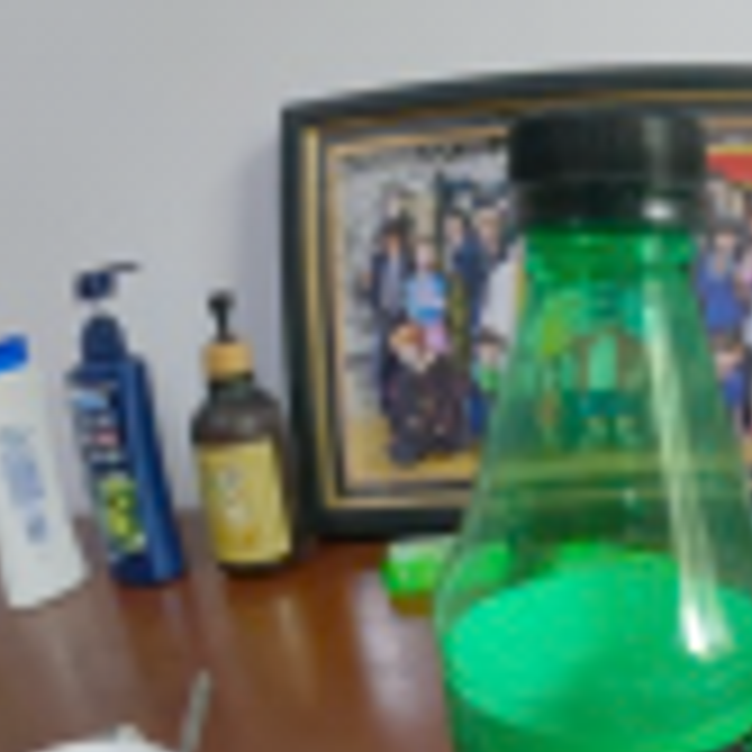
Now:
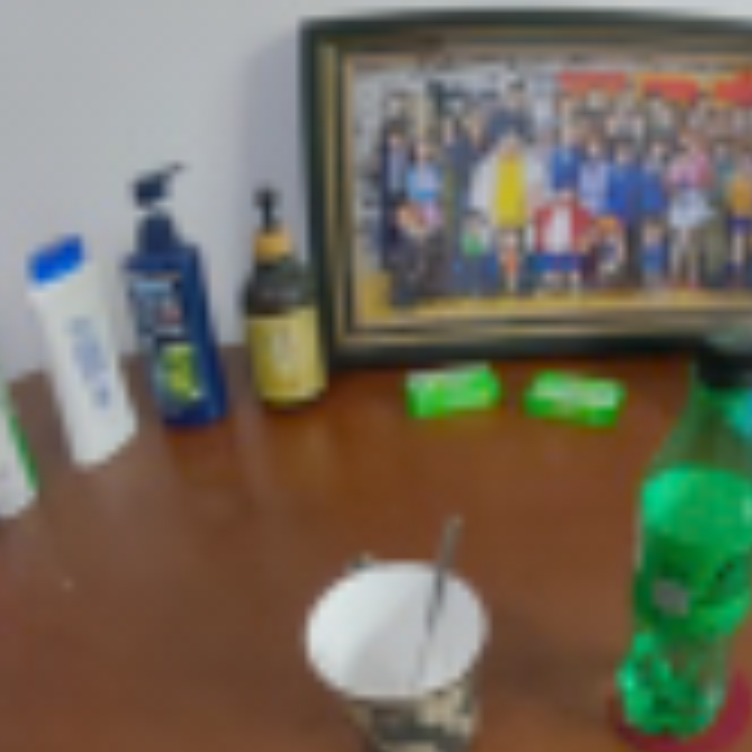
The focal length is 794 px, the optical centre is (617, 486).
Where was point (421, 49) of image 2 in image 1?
[422, 135]
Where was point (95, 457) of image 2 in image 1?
[28, 598]
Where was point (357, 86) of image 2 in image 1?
[349, 184]
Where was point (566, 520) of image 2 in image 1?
hidden
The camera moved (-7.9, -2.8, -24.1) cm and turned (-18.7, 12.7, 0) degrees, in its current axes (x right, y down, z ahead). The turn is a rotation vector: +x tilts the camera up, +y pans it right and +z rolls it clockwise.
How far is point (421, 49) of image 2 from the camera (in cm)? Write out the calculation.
In image 1: (422, 135)
Lens distortion: too large to triangulate
Estimated depth ≈ 64.3 cm
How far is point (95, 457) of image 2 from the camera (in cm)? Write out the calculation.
In image 1: (28, 598)
Lens distortion: too large to triangulate
Estimated depth ≈ 62.5 cm
